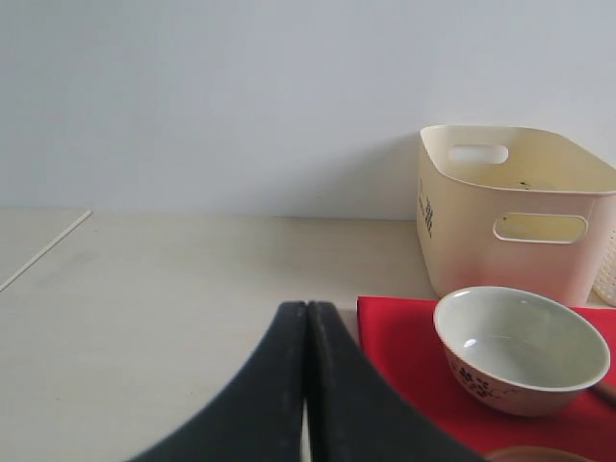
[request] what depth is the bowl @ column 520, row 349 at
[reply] 41.8 cm
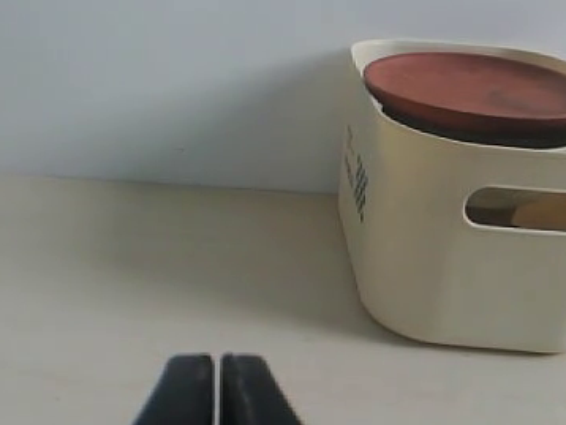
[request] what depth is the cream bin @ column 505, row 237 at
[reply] 46.0 cm
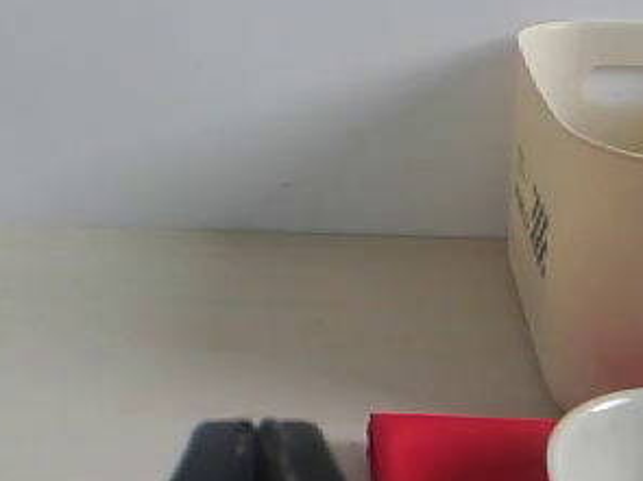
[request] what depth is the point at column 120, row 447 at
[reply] 48.9 cm
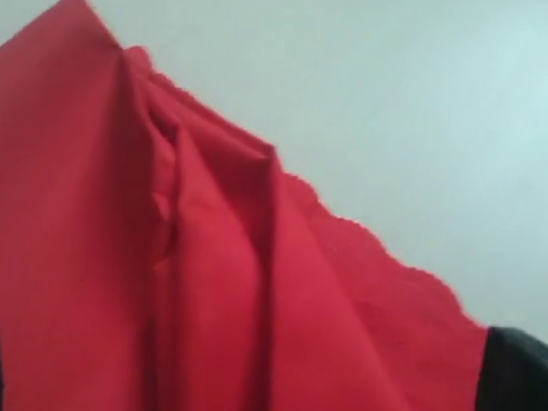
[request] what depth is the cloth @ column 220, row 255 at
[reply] 24.6 cm
